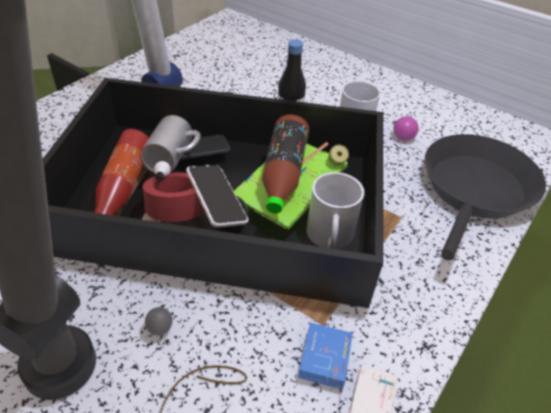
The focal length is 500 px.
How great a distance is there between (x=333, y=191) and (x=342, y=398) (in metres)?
0.367

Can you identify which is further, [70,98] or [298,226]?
[70,98]

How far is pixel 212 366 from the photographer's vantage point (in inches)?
29.46

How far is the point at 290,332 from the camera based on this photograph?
0.800 meters

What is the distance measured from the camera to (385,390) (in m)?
0.701

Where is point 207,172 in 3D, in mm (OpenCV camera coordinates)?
(-124, -62, 916)

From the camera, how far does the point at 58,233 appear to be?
2.718 feet

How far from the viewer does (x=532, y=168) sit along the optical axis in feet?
3.475

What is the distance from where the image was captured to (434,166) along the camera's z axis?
1.095 m

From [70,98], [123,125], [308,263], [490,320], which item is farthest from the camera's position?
[490,320]

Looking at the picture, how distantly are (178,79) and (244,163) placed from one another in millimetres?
250

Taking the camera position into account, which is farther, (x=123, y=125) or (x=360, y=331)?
(x=123, y=125)

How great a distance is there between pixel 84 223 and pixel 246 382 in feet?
1.160

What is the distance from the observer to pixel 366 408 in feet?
2.236

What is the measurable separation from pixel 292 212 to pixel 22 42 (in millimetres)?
630

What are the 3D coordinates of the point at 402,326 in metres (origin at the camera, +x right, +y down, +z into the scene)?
(0.204, 0.193, 0.819)

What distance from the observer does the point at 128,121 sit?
3.735 feet
